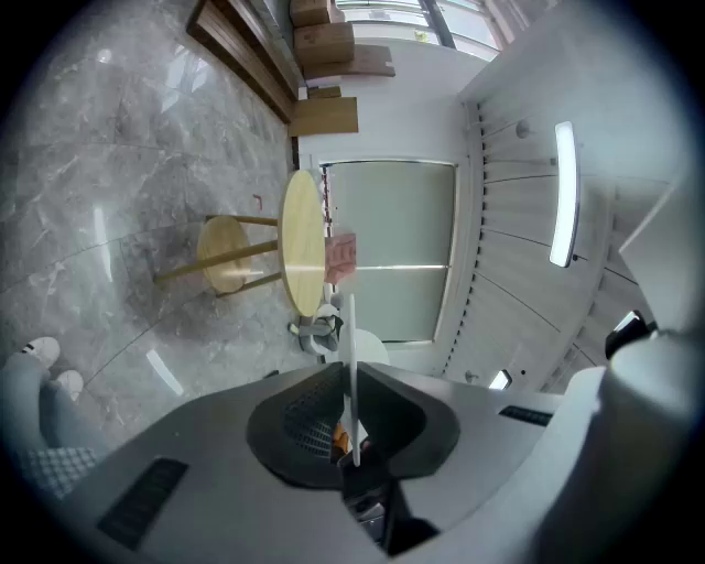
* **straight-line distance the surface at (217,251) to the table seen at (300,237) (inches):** 17
